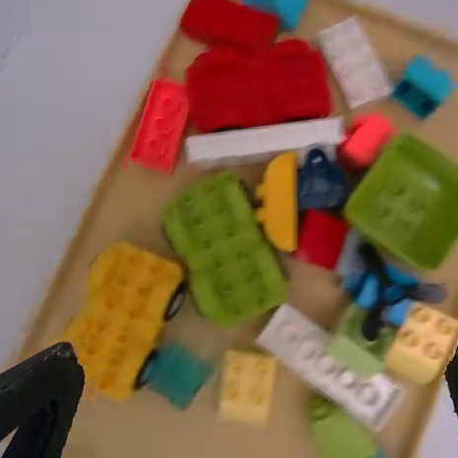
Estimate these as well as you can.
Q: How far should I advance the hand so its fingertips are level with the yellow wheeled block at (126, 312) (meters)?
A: 0.132 m
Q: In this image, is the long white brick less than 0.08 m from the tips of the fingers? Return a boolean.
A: False
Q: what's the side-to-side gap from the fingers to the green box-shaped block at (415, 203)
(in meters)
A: 0.100 m to the right
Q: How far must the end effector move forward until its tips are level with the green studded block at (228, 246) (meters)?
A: 0.155 m
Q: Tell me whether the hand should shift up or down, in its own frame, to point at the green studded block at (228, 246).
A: Down
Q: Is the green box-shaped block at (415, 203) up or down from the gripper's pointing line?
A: Down
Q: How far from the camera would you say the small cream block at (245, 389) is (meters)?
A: 0.247 m
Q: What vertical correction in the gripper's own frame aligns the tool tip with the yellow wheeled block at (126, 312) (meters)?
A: 0.090 m down
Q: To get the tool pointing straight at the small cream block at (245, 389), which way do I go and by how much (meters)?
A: 0.011 m to the left / 0.131 m down
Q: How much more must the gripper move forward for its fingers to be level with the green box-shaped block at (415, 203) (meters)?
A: 0.160 m
